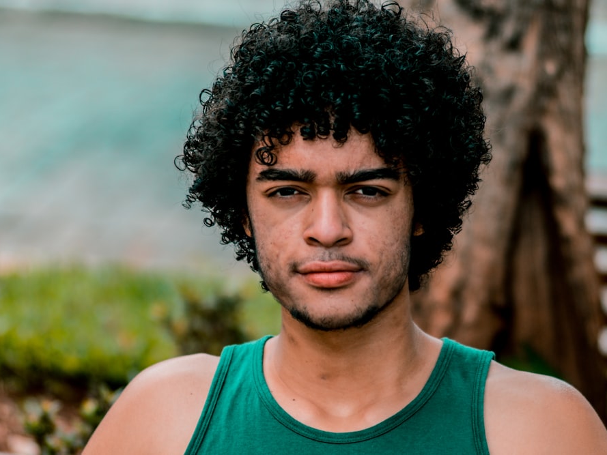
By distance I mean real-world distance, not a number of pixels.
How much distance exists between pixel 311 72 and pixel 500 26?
147 inches

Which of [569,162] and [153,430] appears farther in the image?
[569,162]

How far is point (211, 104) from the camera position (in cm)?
585

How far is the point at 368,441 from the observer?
503 centimetres

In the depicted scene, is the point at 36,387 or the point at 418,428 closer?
the point at 418,428

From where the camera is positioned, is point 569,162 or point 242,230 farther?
point 569,162

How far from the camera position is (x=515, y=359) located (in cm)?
926

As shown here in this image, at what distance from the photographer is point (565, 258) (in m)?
9.05

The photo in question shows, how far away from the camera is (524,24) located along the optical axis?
8.69 m

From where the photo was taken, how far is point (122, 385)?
1038 centimetres

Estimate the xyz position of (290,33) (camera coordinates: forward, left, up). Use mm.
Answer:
(5410, 37, 548)

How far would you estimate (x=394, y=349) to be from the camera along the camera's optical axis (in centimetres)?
530

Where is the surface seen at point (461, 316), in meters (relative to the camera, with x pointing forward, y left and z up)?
(9.00, -0.74, -0.42)

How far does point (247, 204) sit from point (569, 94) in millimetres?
3549

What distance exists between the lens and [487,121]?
8.74 meters

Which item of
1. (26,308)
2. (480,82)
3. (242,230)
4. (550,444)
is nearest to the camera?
(550,444)

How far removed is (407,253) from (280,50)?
67 centimetres

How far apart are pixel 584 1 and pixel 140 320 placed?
4.26 metres

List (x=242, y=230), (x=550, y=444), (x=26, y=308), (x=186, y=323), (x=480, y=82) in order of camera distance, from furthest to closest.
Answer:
(x=26, y=308)
(x=186, y=323)
(x=480, y=82)
(x=242, y=230)
(x=550, y=444)

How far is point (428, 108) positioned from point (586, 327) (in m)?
4.10

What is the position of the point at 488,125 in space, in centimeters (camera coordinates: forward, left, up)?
(871, -84, 46)

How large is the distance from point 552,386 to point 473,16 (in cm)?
395

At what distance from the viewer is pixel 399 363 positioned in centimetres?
529
